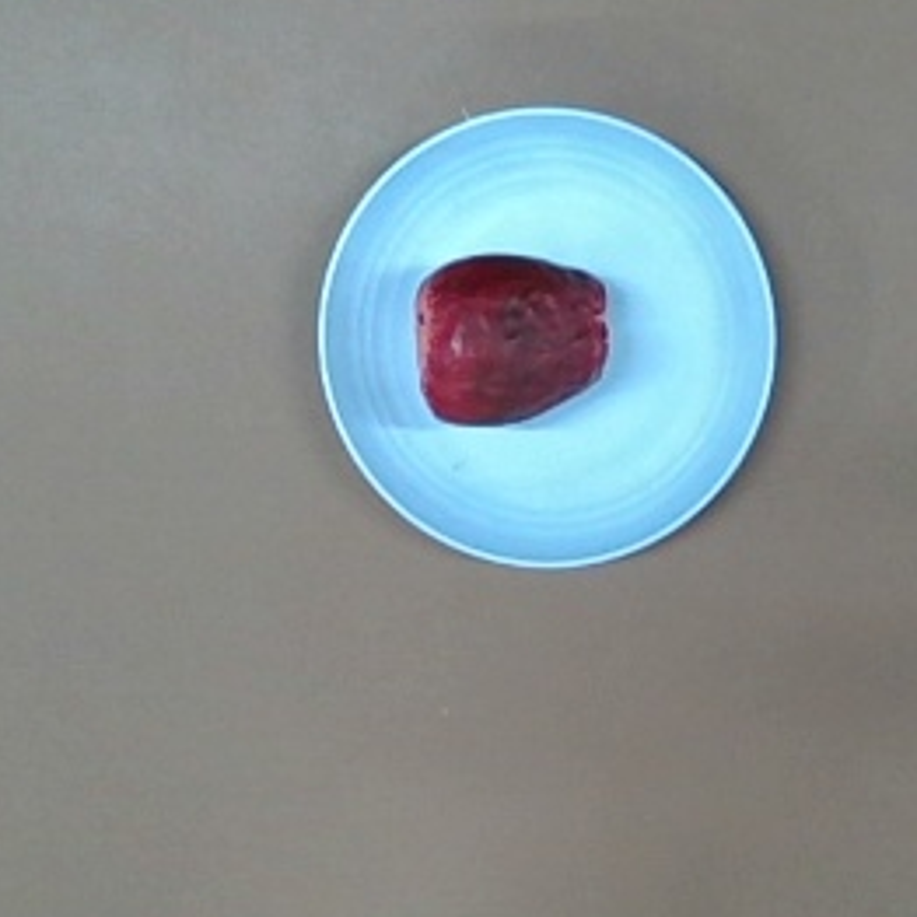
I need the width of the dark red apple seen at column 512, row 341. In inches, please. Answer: 3.1
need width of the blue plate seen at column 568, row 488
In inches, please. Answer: 7.9
